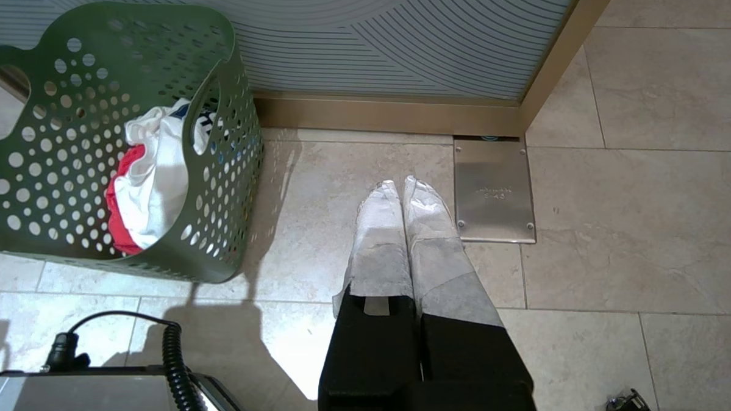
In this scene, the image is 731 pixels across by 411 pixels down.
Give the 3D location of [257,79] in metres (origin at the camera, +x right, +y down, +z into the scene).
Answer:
(-0.200, -0.233, 0.732)

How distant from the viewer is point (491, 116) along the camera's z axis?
0.77 m

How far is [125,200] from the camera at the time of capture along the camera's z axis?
0.68m

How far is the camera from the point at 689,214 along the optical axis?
29.75 inches

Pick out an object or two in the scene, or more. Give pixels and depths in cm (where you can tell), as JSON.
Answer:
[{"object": "coiled cable", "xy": [175, 364]}, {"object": "basket", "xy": [217, 261], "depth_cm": 61.1}]

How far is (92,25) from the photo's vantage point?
0.60m

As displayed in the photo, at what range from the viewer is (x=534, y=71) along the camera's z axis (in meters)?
0.65

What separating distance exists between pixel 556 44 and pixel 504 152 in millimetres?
275

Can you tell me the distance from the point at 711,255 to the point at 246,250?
2.883 feet

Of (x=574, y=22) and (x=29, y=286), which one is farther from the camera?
(x=29, y=286)

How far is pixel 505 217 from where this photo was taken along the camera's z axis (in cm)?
76.8

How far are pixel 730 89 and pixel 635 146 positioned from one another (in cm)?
26.6

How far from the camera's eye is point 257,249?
0.76 metres

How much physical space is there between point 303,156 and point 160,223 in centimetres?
31.0

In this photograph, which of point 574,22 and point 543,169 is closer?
point 574,22

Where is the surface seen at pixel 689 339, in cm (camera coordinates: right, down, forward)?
(55.3, 22.9, 66.0)

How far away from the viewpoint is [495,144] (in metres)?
0.83
